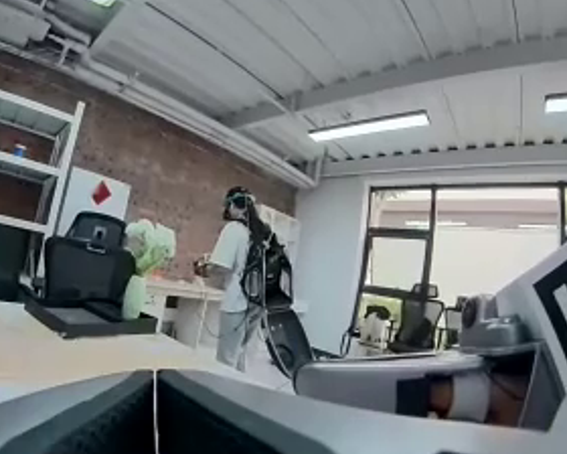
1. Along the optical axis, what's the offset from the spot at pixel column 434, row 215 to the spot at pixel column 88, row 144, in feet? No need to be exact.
-6
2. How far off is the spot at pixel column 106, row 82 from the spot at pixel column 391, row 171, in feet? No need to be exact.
13
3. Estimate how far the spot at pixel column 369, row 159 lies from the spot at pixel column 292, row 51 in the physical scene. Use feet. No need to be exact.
8
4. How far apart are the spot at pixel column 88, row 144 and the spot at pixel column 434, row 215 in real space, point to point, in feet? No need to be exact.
14
